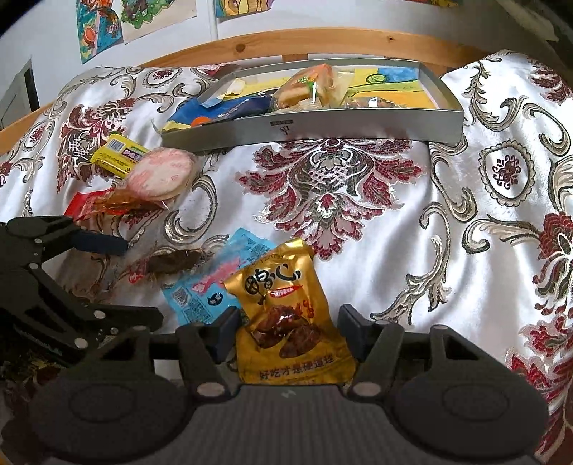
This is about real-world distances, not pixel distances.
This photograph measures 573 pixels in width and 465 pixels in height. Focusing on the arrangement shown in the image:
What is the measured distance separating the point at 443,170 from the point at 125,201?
30.4 centimetres

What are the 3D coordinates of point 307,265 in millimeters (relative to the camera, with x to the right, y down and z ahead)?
(10, 10, 155)

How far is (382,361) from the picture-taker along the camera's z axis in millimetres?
69

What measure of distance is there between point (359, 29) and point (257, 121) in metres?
0.310

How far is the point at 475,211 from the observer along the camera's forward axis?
17.5 cm

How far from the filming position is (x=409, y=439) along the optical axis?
0.036m

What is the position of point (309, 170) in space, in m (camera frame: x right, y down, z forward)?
(0.017, -0.069, 0.227)

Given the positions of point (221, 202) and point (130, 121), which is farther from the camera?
point (130, 121)

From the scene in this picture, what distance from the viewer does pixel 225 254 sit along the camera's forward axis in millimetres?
197

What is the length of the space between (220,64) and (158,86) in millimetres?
139

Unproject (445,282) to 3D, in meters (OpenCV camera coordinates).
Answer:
(0.099, 0.022, 0.146)

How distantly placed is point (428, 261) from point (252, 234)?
131 millimetres

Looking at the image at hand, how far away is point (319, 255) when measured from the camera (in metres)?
0.193

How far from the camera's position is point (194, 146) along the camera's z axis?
28.9cm

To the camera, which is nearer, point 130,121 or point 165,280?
point 165,280

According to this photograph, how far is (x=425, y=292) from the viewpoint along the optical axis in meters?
0.148

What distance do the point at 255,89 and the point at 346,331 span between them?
1.451 ft

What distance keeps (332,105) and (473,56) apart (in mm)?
343

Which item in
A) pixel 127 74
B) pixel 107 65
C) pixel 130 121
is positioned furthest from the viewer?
pixel 107 65

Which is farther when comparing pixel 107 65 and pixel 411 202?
pixel 107 65

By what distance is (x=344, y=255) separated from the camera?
0.188 m

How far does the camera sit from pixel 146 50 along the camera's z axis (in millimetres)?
478

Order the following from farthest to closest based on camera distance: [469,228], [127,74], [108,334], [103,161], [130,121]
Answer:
[127,74] > [130,121] > [103,161] > [469,228] > [108,334]
